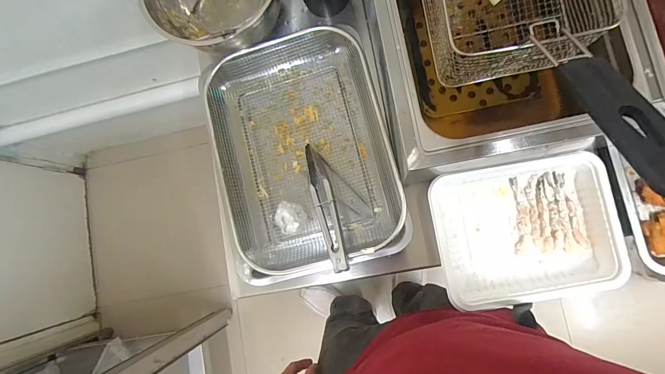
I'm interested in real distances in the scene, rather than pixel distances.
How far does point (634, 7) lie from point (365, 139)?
377mm

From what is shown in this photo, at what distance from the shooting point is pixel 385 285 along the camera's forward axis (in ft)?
4.315

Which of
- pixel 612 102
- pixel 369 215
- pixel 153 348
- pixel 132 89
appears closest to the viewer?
pixel 612 102

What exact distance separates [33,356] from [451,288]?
1.517 meters

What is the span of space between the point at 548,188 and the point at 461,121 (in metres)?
0.173

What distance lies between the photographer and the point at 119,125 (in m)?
1.525

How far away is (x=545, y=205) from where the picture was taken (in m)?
0.551

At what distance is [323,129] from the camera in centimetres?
61.9

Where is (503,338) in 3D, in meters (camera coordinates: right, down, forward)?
(0.153, 0.136, 0.316)

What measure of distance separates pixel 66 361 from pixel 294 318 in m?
0.781

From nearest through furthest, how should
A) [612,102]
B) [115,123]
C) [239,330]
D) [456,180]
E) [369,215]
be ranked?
1. [612,102]
2. [456,180]
3. [369,215]
4. [239,330]
5. [115,123]

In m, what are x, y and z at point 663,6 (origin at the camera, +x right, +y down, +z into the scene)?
(0.471, -0.256, 0.501)

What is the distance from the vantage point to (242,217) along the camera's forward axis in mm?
591

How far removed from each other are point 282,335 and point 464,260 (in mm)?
1027

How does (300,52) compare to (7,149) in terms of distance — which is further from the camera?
(7,149)

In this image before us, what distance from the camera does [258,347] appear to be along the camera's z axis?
54.06 inches

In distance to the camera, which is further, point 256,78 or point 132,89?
point 132,89

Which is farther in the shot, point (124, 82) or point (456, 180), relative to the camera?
point (124, 82)

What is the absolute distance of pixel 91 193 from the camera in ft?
4.916

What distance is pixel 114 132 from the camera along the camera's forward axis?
155.1 centimetres

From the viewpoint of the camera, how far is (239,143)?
63.5 cm

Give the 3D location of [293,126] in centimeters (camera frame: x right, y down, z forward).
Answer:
(-6.8, -10.6, 62.1)

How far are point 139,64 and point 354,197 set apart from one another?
773 mm
